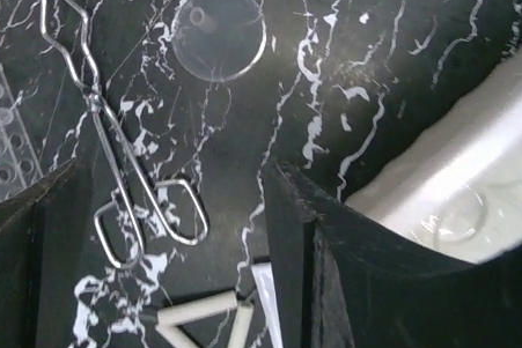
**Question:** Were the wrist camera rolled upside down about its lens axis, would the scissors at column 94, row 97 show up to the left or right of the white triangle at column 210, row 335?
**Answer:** right

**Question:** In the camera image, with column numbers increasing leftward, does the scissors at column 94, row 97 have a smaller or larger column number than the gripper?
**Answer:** larger

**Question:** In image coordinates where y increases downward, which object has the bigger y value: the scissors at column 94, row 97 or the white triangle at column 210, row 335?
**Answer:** the white triangle

